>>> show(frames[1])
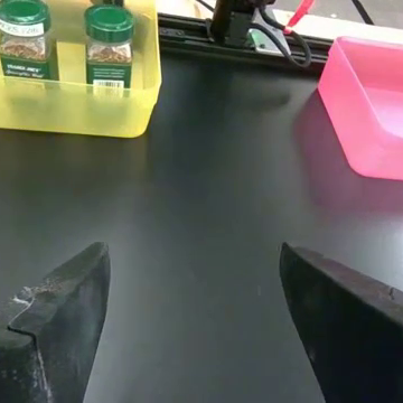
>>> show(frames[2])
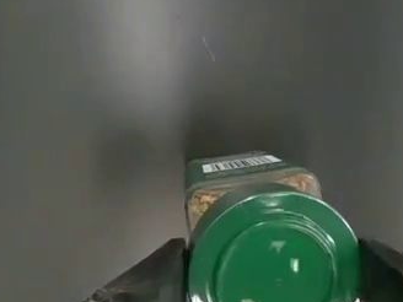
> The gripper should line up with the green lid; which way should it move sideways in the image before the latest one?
left
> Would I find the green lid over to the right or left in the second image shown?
right
